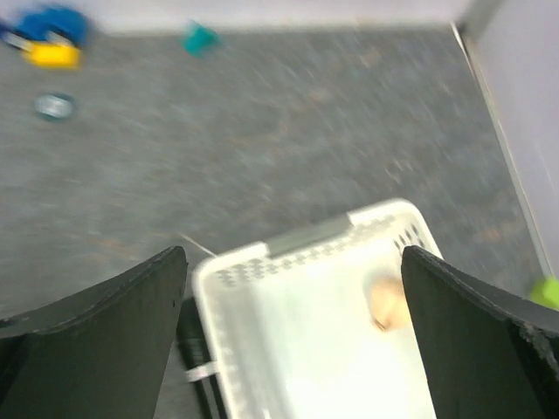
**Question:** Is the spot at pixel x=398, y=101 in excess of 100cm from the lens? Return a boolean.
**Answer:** False

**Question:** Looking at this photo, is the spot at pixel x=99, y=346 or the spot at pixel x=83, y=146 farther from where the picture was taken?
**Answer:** My answer is the spot at pixel x=83, y=146.

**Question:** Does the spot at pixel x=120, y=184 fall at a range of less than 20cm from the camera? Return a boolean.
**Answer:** False

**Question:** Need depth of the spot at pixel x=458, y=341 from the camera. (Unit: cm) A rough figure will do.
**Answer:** It's 10cm away.

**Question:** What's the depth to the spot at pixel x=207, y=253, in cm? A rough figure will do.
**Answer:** Approximately 41cm.

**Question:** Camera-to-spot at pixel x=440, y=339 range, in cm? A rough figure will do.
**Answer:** Close to 11cm.

